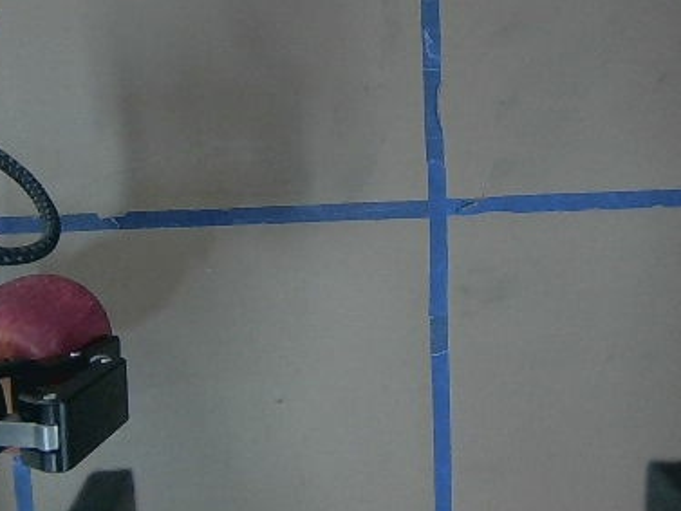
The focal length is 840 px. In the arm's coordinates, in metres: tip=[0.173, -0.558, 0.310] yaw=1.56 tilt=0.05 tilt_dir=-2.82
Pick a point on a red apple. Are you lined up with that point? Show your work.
Red apple: at (37, 316)
Spot straight below the gripper: (356, 249)
Offset right in the image ≈ -0.143 m
Offset up in the image ≈ -0.012 m
Image right, in the arm's axes = (cos(yaw), sin(yaw)) = (cos(1.56), sin(1.56)) = (0.011, 1.000)
Image up, in the arm's axes = (-sin(yaw), cos(yaw)) = (-1.000, 0.011)
Move = offset right × image right + offset up × image up = -0.143 × (0.011, 1.000) + (-0.012) × (-1.000, 0.011) = (0.010, -0.143) m
Target = tip + move = (0.173, -0.558) + (0.010, -0.143) = (0.183, -0.701) m
Distance to move = √(0.010² + (-0.143)²) = 0.143 m
Lined up (within 0.02 m)? 0.143 ≥ 0.02, so no
